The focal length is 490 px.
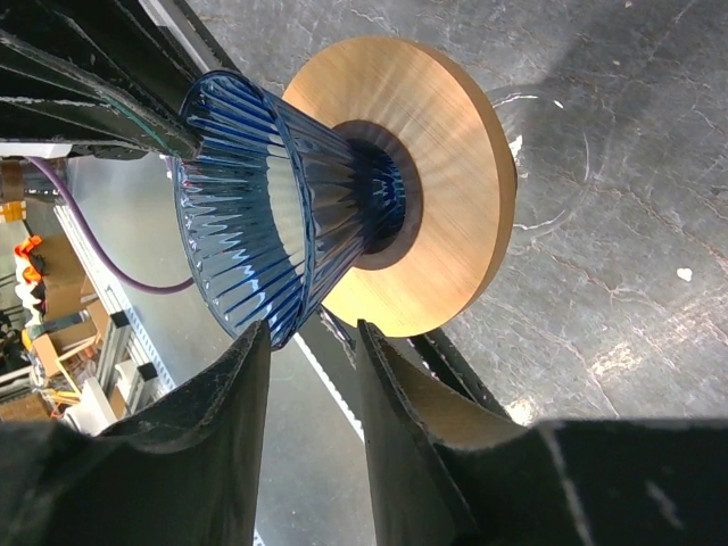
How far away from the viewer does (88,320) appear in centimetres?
298.2

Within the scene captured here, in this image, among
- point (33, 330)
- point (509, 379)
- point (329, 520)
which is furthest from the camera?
point (33, 330)

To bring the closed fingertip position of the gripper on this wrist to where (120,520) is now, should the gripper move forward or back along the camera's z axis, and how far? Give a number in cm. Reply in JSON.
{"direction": "back", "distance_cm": 10.6}

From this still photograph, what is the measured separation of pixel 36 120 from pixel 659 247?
0.953 ft

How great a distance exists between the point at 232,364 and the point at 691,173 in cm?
24.8

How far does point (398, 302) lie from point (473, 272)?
0.123ft

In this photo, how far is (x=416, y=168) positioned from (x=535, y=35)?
0.16m

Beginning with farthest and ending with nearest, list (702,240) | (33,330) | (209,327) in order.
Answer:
(33,330) → (209,327) → (702,240)

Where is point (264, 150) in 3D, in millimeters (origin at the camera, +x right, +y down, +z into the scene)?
(-39, -47, 187)

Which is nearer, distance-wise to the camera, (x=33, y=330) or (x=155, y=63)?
(x=155, y=63)

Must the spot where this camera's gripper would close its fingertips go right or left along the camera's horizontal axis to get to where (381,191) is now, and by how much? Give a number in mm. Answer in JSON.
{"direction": "right", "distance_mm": 22}

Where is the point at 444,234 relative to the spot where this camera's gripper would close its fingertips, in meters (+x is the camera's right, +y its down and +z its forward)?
(0.044, -0.032, 0.031)

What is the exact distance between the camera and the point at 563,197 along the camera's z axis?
0.963ft

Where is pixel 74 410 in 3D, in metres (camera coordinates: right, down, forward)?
(-0.599, 0.284, 0.957)

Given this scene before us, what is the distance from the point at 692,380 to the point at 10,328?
5651 mm

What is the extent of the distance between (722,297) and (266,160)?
232mm

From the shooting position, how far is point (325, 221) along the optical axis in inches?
5.95

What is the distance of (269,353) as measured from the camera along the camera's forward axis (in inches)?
5.46

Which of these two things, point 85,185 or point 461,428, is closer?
point 461,428

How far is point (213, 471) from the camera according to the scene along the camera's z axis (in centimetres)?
6.5

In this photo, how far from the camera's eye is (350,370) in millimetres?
455

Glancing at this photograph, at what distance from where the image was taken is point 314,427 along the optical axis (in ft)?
1.71

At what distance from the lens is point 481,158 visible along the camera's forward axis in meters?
0.16

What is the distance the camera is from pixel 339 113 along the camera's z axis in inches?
7.72

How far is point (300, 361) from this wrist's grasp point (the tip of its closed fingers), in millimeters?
369

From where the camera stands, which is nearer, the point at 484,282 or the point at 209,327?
the point at 484,282

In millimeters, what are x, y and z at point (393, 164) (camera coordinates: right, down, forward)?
(11, -42, 191)
